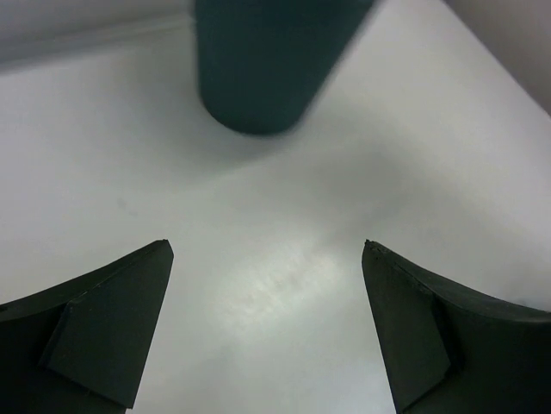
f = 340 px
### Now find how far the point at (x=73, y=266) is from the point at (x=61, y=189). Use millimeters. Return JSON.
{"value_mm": 90}

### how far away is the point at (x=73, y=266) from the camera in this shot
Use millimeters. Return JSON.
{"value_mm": 341}

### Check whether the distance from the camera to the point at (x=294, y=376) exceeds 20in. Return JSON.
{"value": false}

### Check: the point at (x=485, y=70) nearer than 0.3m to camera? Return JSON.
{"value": false}

